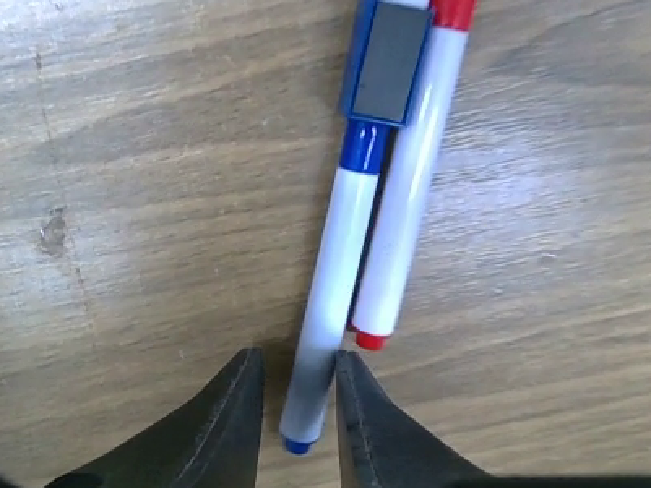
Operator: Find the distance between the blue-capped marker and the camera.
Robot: 6 inches or so.
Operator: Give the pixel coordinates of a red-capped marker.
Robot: 427,133
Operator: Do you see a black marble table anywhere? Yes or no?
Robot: No
